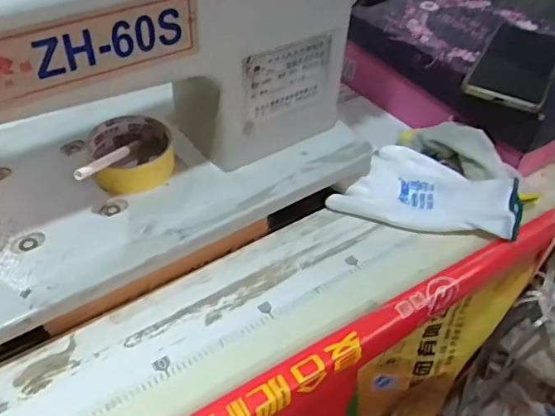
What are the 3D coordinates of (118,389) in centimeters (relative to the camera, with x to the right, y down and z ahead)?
(-12.4, 14.1, 38.7)

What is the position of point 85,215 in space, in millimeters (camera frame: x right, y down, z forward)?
(-169, 7, 438)

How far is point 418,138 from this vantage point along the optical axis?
0.592 metres

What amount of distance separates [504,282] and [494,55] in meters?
0.262

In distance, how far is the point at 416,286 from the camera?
0.474 m

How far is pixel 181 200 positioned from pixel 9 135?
20.8 cm

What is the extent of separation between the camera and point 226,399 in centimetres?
38.7

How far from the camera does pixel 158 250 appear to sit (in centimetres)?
41.8

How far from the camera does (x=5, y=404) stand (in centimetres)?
37.1

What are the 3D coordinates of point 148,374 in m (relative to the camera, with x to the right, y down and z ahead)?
(-0.103, 0.132, 0.398)

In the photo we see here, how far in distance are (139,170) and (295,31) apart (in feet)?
0.623

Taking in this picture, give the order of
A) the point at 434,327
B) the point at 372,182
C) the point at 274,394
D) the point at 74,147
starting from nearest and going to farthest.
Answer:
the point at 274,394 < the point at 74,147 < the point at 372,182 < the point at 434,327

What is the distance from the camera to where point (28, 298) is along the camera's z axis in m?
0.377

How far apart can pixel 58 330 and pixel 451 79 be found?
18.81 inches

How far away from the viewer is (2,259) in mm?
402

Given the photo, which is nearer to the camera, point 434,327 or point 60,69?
point 60,69

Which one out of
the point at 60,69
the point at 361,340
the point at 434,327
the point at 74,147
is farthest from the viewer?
the point at 434,327

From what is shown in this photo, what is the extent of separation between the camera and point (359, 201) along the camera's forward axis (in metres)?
0.527

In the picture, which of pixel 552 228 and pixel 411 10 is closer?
pixel 552 228

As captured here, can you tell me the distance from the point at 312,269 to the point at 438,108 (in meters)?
0.264

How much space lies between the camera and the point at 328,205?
0.535 m

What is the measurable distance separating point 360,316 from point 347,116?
30.9 cm

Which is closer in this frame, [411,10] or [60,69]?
[60,69]
